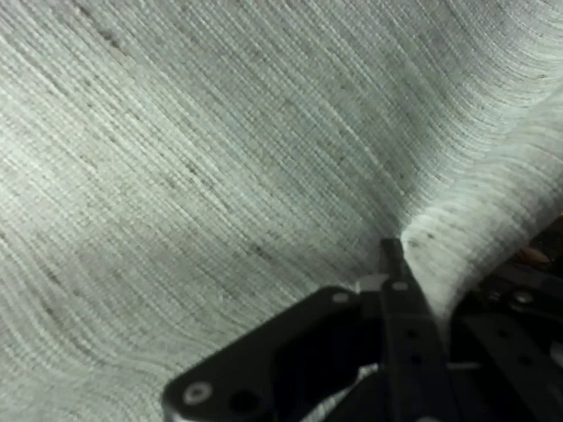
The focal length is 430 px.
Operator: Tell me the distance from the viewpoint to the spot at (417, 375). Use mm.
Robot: 82 mm
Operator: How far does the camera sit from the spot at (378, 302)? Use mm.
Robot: 121 mm
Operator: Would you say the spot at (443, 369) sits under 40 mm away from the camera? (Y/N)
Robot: N
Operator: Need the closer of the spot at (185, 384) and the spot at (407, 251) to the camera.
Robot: The spot at (185, 384)
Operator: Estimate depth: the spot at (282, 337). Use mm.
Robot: 103 mm
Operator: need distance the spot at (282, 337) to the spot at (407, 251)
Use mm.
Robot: 64 mm
